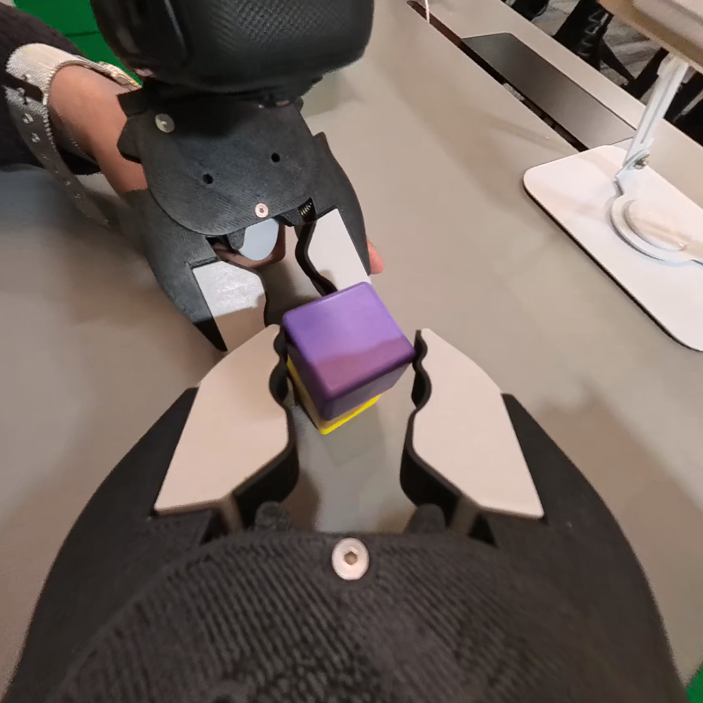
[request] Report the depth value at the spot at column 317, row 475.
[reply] About 0.177m
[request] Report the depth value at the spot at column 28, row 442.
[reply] About 0.167m
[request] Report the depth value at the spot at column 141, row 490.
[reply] About 0.064m
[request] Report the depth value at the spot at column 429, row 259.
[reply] About 0.253m
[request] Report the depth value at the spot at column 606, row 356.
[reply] About 0.232m
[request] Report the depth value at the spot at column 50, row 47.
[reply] About 0.150m
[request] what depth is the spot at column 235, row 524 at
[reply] About 0.066m
